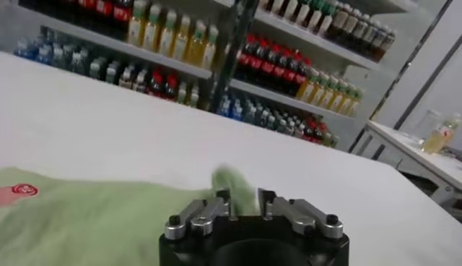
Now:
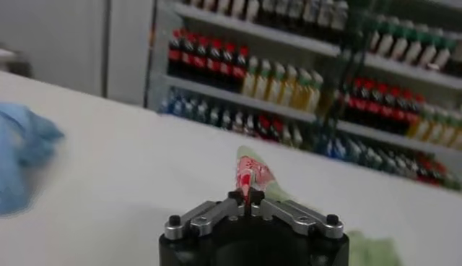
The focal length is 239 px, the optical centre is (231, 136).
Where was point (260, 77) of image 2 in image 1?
[149, 23]
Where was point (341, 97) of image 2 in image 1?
[234, 54]
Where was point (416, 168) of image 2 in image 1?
[303, 127]
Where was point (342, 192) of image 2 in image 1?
[174, 135]
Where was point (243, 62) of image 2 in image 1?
[126, 2]
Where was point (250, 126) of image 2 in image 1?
[140, 80]
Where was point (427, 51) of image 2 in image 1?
[315, 14]
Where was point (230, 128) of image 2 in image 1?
[117, 82]
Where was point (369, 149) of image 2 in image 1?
[264, 109]
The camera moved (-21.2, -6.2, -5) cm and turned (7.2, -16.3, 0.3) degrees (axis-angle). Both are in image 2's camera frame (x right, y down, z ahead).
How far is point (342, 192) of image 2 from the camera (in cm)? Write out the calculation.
Same point in image 1: (174, 135)
Lens distortion: small
Without the rotation = (174, 135) rotated by (-7.2, 16.3, -0.3) degrees = (243, 165)
Parallax in x = 243 - 342 = -99 px
Pixels from centre = 243 - 231 = 12 px
Depth = (focal length × move right - pixels from centre × move ahead) / parallax = (239 × (-21.2) - 12 × (-5)) / (-99) = (-5066.8 - (-60)) / (-99) = -5006.8 / (-99) = 50.6 cm
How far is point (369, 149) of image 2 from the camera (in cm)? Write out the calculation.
Same point in image 1: (264, 109)
Lens distortion: small
Without the rotation = (264, 109) rotated by (-7.2, 16.3, -0.3) degrees = (338, 138)
Parallax in x = 338 - 369 = -31 px
Pixels from centre = 338 - 231 = 107 px
Depth = (focal length × move right - pixels from centre × move ahead) / parallax = (239 × (-21.2) - 107 × (-5)) / (-31) = (-5066.8 - (-535)) / (-31) = -4531.8 / (-31) = 146.2 cm
